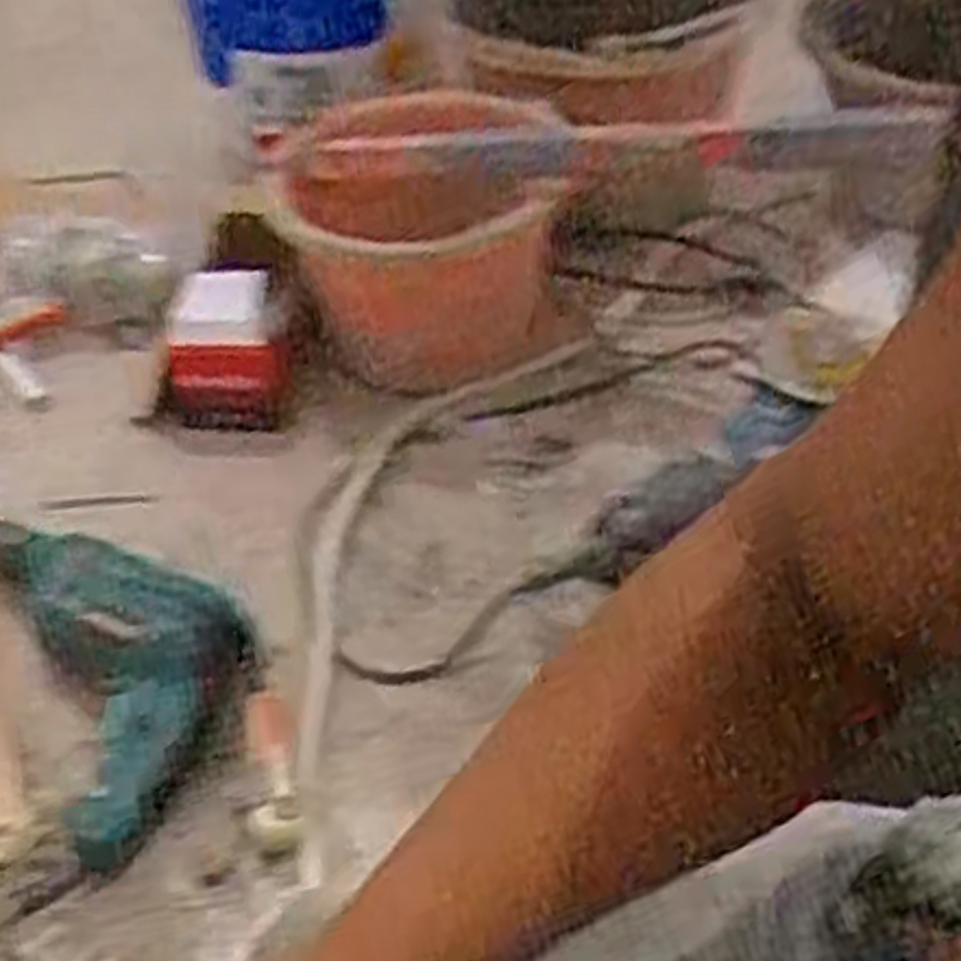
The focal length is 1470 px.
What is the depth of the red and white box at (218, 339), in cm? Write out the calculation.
Opposite edges: (227, 269), (227, 427)
Actual span ≈ 11.8 cm
Span in the image = 427 - 269 = 158 px
Distance = focal length × actual span / span in the image = 1470 × 11.8 / 158 = 109.8 cm
